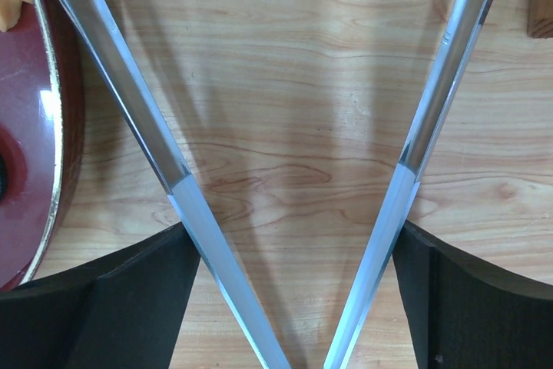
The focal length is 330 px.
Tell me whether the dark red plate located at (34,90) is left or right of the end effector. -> left
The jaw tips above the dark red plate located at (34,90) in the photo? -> no
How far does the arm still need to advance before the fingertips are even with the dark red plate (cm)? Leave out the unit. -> 2.6
